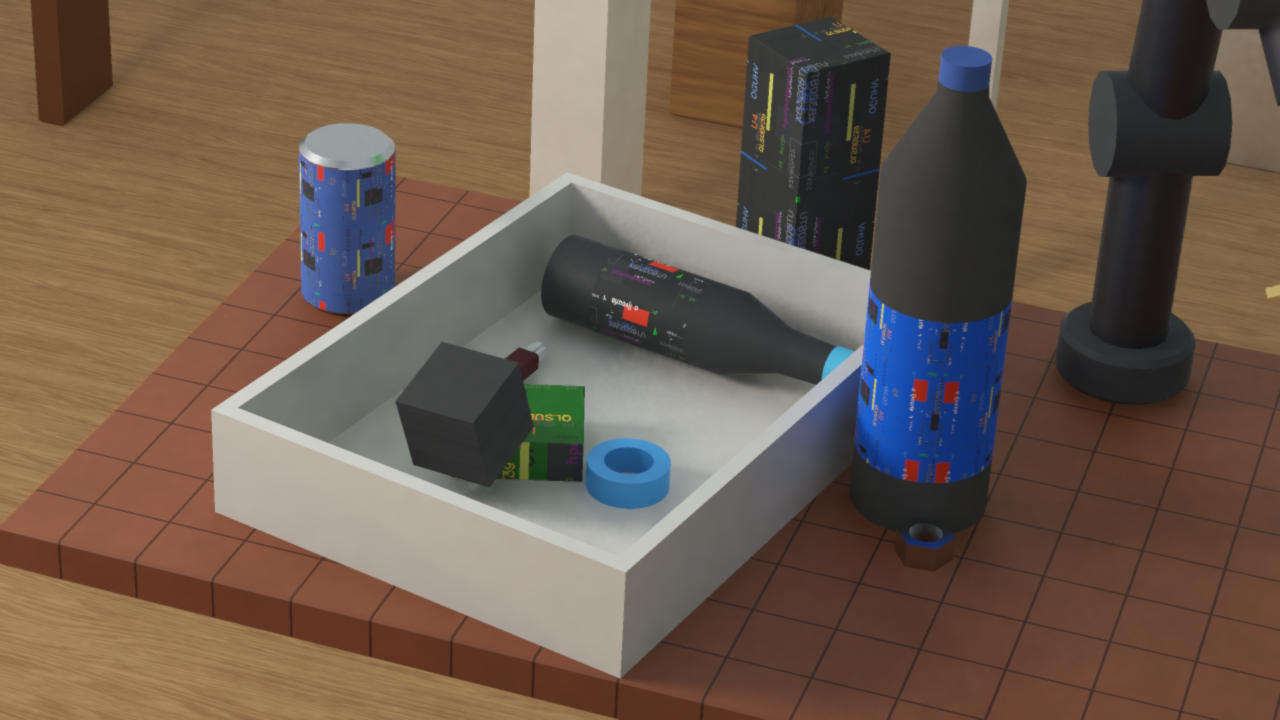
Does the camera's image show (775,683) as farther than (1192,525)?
No

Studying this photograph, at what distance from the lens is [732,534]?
5.763 ft

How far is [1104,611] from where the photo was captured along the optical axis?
1.759m

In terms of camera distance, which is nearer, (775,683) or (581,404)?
(775,683)

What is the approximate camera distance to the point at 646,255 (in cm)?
204.7

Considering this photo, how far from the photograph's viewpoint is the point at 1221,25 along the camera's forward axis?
150.2cm

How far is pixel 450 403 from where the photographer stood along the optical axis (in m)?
1.776

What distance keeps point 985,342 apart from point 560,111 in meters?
1.781

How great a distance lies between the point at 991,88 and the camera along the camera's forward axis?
3494mm

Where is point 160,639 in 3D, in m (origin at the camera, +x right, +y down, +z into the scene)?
(-0.494, 0.288, 2.975)

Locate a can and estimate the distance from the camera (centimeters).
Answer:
[346,217], 198.3 centimeters

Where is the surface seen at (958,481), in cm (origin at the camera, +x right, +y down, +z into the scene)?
(19.9, 7.6, 180.5)

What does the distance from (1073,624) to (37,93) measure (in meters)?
2.527

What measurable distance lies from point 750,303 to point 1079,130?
88.69 inches

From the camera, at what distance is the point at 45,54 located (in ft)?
12.890

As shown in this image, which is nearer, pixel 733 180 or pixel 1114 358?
pixel 1114 358

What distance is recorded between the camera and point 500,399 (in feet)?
5.855

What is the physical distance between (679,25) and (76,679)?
58.94 inches
